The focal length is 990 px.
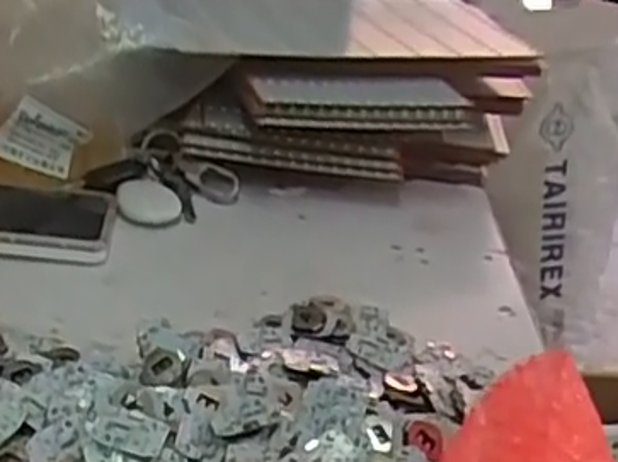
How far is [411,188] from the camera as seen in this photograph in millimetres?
697

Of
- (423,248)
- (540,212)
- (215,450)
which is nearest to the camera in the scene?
(215,450)

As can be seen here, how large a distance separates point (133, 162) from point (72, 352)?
0.708 feet

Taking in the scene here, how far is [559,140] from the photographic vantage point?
1541 mm

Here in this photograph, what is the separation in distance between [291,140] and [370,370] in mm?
218

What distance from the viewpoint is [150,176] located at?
637 millimetres

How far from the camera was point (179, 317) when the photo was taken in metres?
0.553

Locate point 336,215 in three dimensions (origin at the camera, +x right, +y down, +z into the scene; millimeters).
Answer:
(18, -10, 649)

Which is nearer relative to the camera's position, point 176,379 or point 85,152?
point 176,379

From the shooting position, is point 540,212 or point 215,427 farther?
point 540,212

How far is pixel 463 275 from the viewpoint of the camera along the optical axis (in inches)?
24.31

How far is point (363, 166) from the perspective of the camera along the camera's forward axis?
664 mm

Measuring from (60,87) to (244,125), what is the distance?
12.4 centimetres

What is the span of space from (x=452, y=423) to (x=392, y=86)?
0.272 m

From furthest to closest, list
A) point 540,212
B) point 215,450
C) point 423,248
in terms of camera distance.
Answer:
point 540,212 > point 423,248 > point 215,450

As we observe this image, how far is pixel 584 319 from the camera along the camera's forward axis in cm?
176.0

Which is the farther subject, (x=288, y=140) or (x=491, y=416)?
(x=288, y=140)

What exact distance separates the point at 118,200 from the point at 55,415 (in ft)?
0.776

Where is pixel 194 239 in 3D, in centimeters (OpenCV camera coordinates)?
(-7.0, 0.5, 60.3)

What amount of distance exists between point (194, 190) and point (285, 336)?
0.189 meters

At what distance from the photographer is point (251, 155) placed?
659 millimetres

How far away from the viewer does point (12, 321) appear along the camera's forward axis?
1.608ft

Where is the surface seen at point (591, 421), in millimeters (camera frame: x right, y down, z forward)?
(120, 81, 420)
